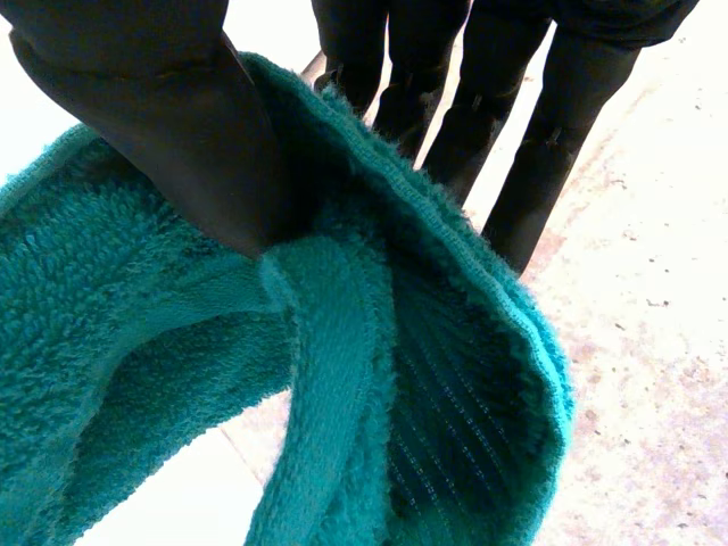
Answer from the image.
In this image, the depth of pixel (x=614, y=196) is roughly 24.4 inches.
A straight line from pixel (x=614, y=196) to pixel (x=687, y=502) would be 15.1 inches long.
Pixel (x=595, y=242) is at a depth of 24.1 inches.
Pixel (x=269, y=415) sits 28.3 inches from the camera.
